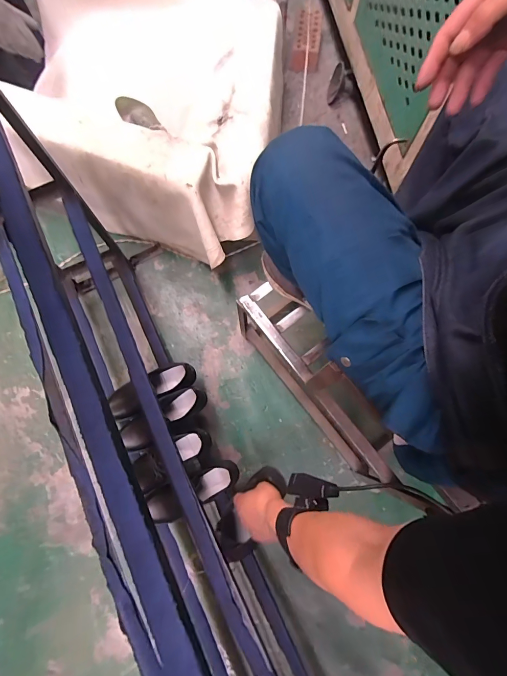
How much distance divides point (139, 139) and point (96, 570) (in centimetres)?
113.7

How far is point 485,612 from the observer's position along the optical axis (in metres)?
0.173

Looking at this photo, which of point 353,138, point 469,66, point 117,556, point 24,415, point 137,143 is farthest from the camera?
point 353,138

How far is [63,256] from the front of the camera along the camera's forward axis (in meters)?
1.174

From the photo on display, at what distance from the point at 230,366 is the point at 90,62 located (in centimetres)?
111.0

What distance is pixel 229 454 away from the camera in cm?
99.3

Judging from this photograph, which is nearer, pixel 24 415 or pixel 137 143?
pixel 137 143

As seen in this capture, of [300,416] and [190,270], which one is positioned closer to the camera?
[300,416]

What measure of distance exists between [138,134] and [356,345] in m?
0.799

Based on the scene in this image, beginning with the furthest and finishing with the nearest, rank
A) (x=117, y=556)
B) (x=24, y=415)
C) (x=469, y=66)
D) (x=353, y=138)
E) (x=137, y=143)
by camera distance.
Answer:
(x=353, y=138)
(x=24, y=415)
(x=137, y=143)
(x=117, y=556)
(x=469, y=66)

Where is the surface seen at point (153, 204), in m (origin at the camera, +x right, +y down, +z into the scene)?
(-0.286, -0.381, 0.966)

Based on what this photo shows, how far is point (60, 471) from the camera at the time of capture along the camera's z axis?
3.249 feet

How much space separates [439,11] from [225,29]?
2.184 ft

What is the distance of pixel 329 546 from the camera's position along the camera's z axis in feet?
1.096

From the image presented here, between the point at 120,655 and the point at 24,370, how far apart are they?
840mm

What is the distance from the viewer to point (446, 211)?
1.568ft

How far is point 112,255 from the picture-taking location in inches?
41.51

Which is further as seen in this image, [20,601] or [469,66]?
[20,601]

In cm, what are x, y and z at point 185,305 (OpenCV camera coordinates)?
(-22.8, -10.9, 113.1)

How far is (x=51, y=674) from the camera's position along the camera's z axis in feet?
2.835

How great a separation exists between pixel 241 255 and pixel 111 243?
0.420 m

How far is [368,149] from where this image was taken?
1.301m

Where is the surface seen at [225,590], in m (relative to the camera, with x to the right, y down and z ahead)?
(-0.048, 0.429, 0.574)
